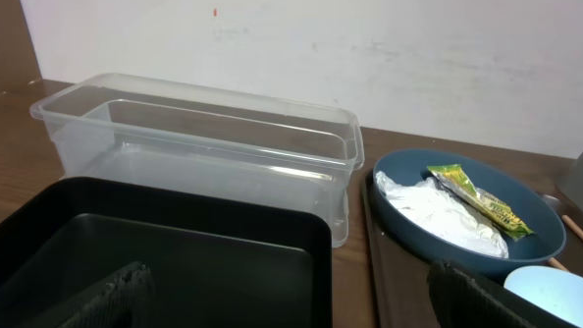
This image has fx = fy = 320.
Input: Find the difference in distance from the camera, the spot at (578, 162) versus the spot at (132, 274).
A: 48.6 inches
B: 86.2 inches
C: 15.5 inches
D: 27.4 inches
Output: C
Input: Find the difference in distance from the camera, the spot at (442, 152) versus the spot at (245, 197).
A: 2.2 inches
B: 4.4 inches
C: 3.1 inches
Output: B
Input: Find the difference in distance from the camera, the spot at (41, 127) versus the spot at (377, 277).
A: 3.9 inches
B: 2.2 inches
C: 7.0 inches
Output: C
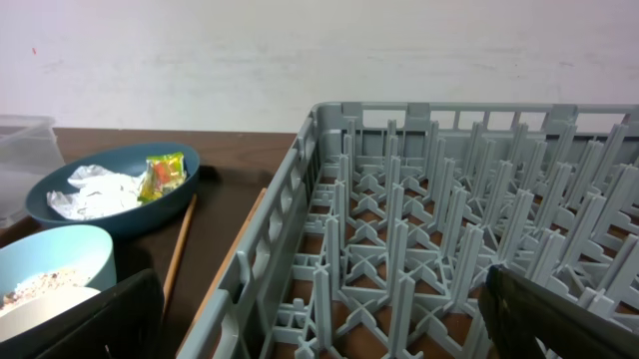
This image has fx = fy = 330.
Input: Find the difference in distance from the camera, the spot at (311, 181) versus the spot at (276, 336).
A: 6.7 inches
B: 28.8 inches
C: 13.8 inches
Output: A
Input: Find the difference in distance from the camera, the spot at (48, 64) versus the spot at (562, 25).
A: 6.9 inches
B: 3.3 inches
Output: A
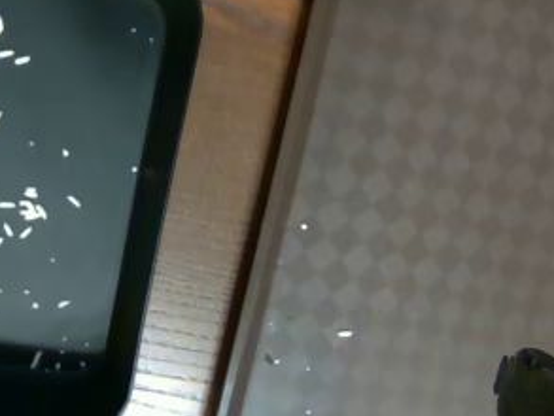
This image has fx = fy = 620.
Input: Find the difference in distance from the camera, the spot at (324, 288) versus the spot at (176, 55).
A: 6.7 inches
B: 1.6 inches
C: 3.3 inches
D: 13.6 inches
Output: B
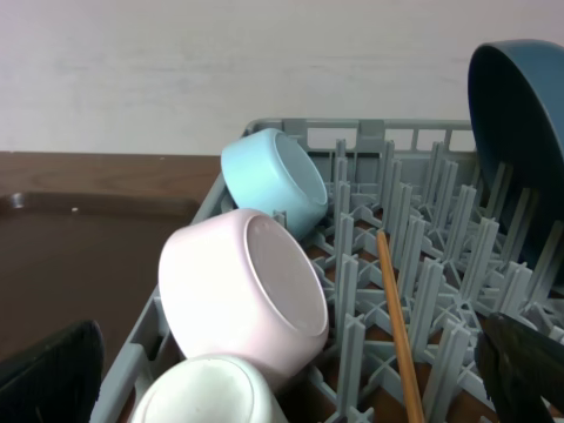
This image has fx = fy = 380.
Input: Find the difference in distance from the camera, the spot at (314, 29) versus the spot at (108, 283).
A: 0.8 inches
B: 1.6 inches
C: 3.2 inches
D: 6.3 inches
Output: D
